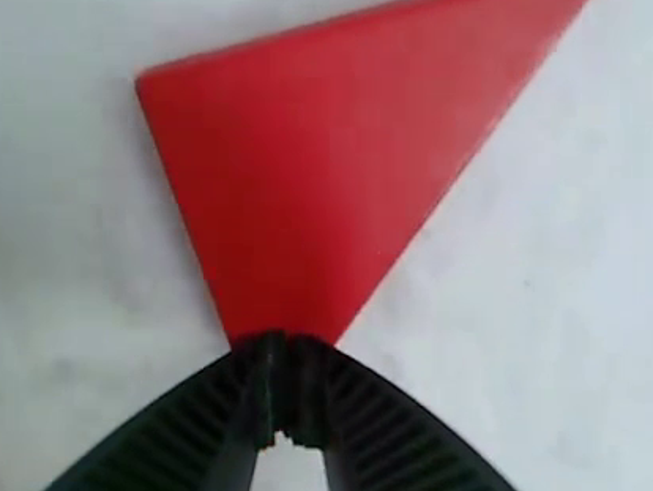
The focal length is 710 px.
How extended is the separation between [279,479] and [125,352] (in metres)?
0.041

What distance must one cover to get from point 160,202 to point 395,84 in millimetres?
43

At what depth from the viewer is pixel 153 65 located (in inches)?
4.27

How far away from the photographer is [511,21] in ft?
0.345

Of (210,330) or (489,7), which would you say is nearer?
(489,7)

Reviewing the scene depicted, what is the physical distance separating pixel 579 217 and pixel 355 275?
0.038m

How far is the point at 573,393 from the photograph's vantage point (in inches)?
5.19

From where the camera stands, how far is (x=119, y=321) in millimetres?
129

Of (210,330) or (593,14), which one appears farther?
(210,330)

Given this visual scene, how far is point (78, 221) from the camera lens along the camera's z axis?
4.72 inches

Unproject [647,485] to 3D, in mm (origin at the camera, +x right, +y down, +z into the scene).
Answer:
(62, 46, 141)

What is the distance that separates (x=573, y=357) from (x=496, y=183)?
0.119 ft

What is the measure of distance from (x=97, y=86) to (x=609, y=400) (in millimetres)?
103

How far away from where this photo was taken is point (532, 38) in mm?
106

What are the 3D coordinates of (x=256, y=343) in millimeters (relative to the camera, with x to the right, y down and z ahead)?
(-12, 17, 124)

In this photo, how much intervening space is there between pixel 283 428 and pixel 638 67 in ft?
0.259

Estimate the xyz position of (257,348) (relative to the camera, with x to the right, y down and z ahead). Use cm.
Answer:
(-1.2, 1.7, 12.1)

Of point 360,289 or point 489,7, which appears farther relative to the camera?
point 360,289

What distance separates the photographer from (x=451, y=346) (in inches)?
5.07

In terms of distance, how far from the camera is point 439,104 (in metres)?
0.112

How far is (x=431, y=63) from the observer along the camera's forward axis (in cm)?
10.9
